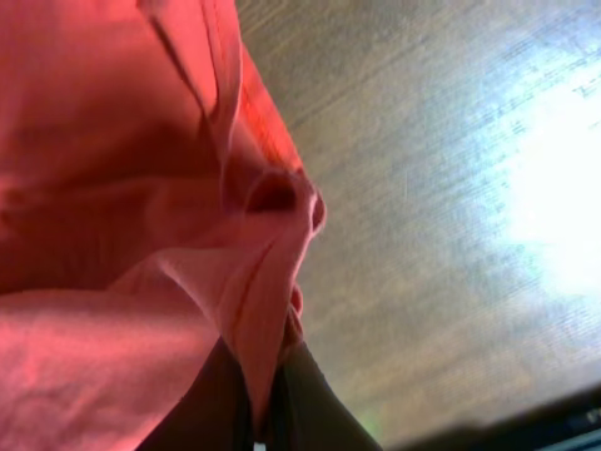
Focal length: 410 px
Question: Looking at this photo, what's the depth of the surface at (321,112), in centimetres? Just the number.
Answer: 19.5

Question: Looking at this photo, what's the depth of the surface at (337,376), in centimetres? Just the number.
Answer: 26.4

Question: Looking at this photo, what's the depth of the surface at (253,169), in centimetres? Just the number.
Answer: 18.9

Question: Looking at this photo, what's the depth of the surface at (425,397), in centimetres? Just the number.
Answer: 27.3

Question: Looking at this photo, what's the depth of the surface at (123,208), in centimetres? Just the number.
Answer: 20.5

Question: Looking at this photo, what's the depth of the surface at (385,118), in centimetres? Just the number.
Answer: 19.7

